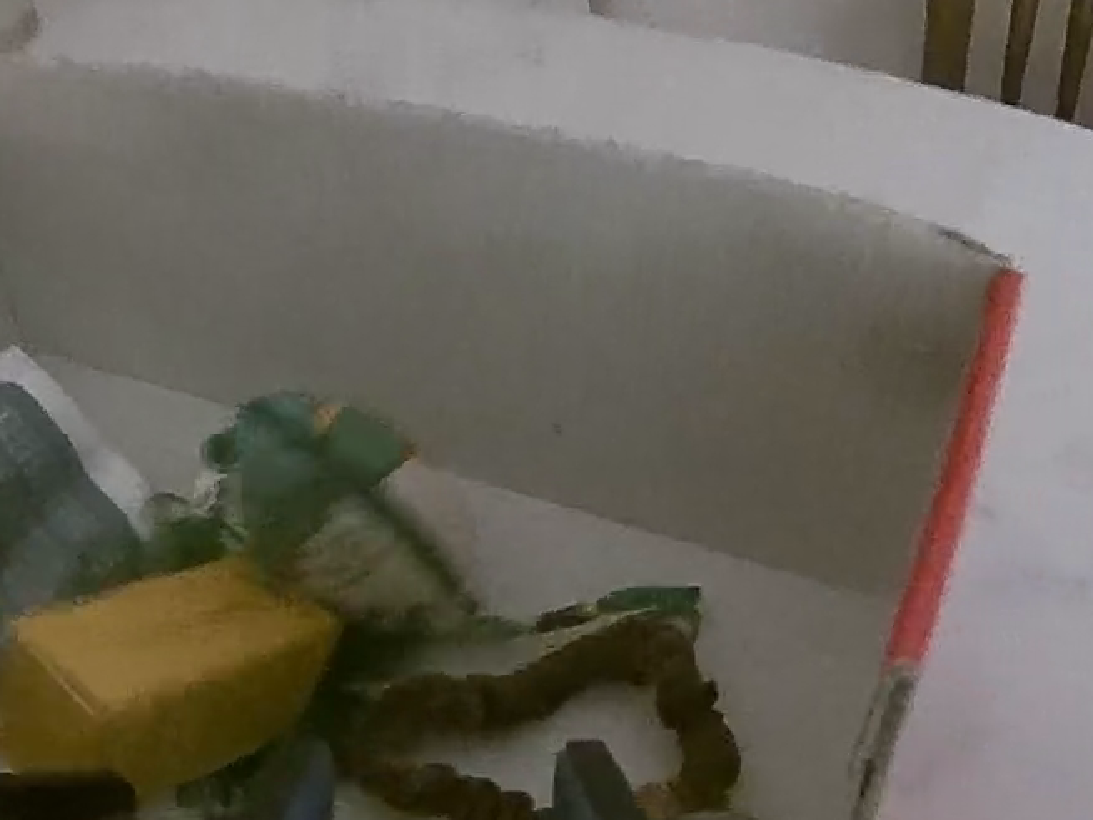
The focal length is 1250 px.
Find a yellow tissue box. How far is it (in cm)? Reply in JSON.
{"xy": [154, 683], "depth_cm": 21.9}
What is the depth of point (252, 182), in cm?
28.9
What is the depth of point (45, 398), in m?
0.287
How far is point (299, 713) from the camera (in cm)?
25.9
